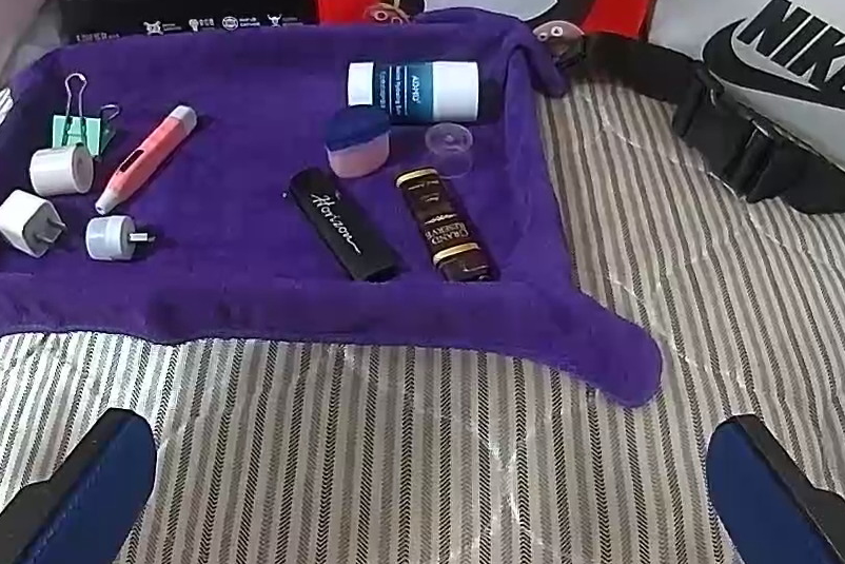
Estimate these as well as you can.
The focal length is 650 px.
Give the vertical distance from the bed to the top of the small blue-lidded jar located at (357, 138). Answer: approximately 40 mm
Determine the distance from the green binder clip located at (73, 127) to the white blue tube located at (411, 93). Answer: approximately 217 mm
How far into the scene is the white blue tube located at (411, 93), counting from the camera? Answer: approximately 359 mm
